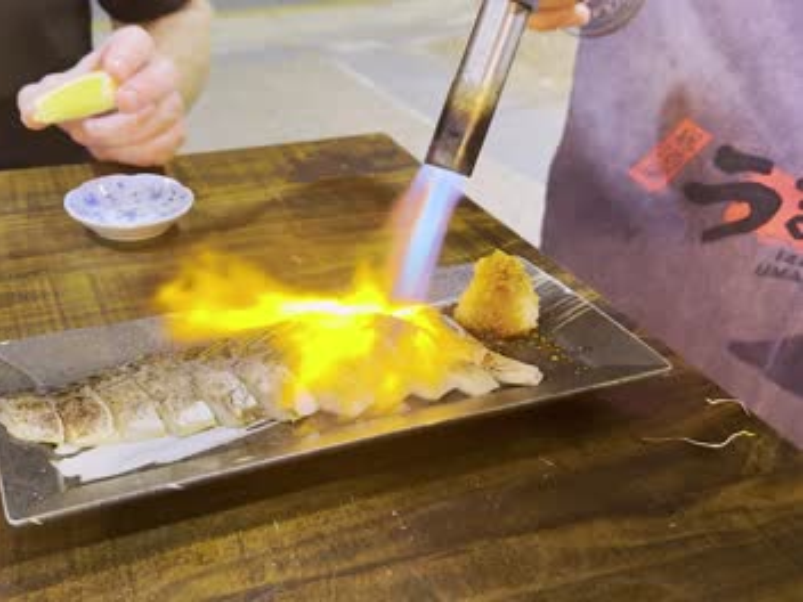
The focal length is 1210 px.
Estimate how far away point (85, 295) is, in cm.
68.4
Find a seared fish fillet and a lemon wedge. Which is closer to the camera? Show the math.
Seared fish fillet: pixel (226, 391), depth ≈ 58.5 cm
Lemon wedge: pixel (78, 99), depth ≈ 73.7 cm
Comparison: 58.5 < 73.7
Answer: seared fish fillet
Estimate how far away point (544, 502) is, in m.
0.548
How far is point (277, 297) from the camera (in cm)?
68.7
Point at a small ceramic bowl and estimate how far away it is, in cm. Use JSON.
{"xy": [128, 206], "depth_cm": 74.7}
